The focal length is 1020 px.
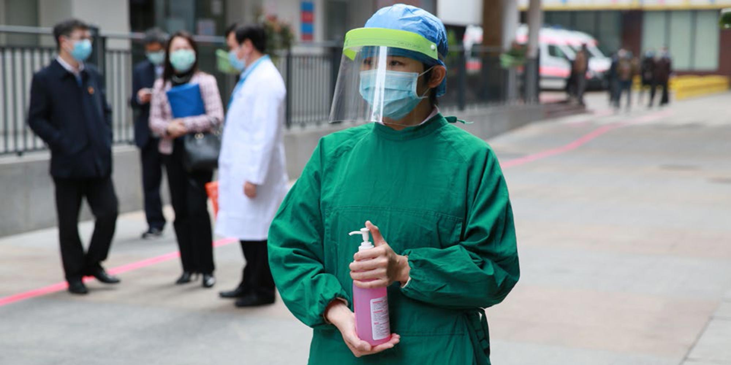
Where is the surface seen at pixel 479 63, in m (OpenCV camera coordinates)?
(2.31, -2.41, 20.56)

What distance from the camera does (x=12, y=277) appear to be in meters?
7.57

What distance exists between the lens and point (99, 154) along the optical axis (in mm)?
7082

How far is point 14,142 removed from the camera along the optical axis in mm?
9836

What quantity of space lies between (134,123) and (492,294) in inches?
309

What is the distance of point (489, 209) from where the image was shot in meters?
2.57

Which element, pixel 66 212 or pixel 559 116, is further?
pixel 559 116

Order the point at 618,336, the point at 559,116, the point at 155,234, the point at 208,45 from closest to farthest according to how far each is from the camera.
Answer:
the point at 618,336, the point at 155,234, the point at 208,45, the point at 559,116

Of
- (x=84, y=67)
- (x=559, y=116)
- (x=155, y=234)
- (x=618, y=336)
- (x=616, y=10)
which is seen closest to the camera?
(x=618, y=336)

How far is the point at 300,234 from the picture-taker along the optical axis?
2.72m

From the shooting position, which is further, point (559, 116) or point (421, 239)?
point (559, 116)

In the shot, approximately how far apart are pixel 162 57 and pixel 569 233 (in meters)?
4.13

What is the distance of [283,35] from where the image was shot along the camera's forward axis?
13586 millimetres

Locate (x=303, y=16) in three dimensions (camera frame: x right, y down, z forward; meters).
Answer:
(-1.17, -3.16, 19.36)

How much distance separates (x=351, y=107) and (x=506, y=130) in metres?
18.9

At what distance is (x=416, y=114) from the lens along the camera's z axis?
8.77 feet

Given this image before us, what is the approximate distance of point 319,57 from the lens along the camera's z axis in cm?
1416

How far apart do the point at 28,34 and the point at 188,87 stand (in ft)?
12.1

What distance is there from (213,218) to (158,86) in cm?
304

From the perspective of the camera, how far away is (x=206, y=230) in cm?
717

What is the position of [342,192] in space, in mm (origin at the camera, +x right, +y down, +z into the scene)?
(-60, 26, 2664)

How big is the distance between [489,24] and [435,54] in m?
22.6

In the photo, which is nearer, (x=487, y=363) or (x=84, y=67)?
(x=487, y=363)
